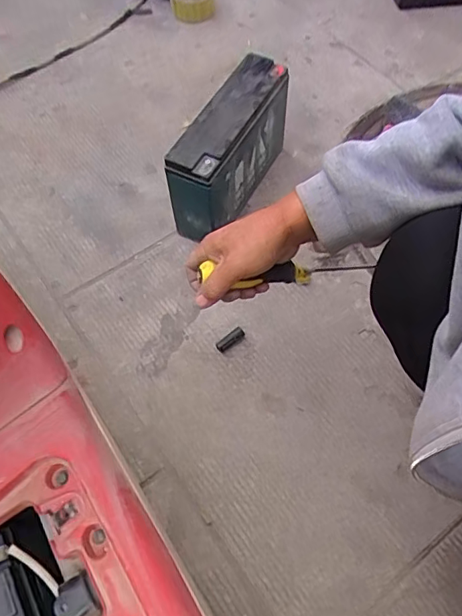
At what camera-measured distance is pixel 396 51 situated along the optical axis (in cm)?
111.4

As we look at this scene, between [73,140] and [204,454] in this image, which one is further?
[73,140]

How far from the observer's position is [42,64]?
111.6 centimetres

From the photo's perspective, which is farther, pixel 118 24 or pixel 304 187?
pixel 118 24

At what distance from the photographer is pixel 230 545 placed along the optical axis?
61.7 centimetres

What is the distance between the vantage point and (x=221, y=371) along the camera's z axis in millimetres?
731

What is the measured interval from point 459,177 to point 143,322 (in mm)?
496

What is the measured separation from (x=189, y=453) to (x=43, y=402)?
0.349 m

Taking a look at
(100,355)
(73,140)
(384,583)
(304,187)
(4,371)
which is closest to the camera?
(4,371)

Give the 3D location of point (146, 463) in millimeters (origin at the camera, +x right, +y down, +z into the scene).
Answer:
(-110, 204, 670)

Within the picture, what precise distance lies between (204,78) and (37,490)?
984 millimetres

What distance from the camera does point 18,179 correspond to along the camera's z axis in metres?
0.921

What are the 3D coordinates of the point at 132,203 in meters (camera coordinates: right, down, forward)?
(-0.170, -0.182, 0.890)

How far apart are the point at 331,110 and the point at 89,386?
0.709 metres

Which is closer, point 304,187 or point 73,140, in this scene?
point 304,187

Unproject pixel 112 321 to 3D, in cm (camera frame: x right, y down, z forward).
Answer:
(-18.0, 2.0, 77.6)

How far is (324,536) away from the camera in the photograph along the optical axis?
0.620 meters

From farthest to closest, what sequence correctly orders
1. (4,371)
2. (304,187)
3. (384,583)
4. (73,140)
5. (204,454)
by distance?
(73,140) → (204,454) → (384,583) → (304,187) → (4,371)

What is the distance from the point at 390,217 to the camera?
1.407ft

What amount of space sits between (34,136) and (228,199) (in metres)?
0.436

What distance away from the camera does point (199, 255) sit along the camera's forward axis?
0.519 metres

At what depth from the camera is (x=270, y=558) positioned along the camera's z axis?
1.997 ft

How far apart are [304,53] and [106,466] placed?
1034 millimetres
